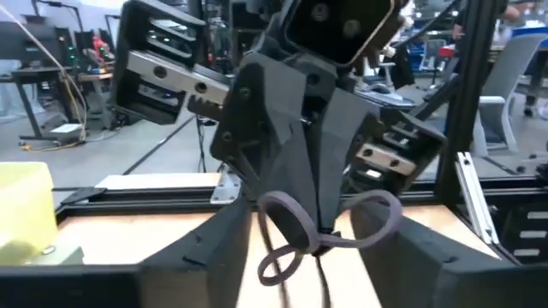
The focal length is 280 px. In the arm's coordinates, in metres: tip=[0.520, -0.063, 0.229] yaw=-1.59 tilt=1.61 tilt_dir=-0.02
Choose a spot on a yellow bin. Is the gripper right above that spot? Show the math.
Yellow bin: pixel (27, 210)
Spot straight below the gripper: (301, 205)
Error right in the picture ≈ -0.207 m
Error up in the picture ≈ 0.093 m
Picture right, in the arm's axes = (cos(yaw), sin(yaw)) = (cos(-1.59), sin(-1.59)) = (-0.019, -1.000)
Picture up, in the arm's axes = (-sin(yaw), cos(yaw)) = (1.000, -0.019)
Move = error right · picture right + error up · picture up = -0.207 · (-0.019, -1.000) + 0.093 · (1.000, -0.019) = (0.097, 0.205) m
Goal = tip + move = (0.520, -0.063) + (0.097, 0.205) = (0.617, 0.142) m
Length of the move = √(0.097² + 0.205²) = 0.227 m
Lined up (within 0.02 m)? 0.227 ≥ 0.02, so no
